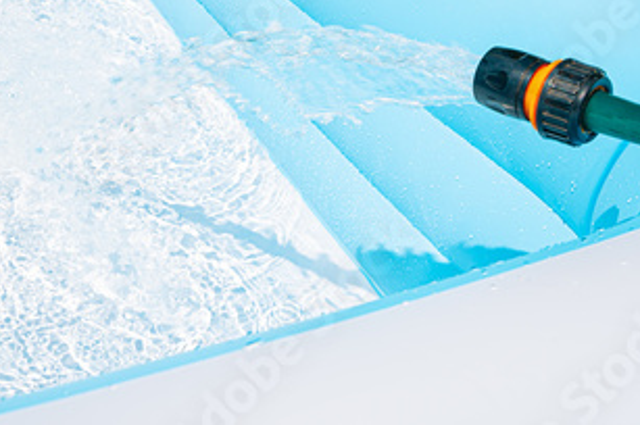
Estimate the actual length of the orange ring on nozzle at (536, 92). In centimetres, please. Answer in JSON. -> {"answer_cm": 2.9}
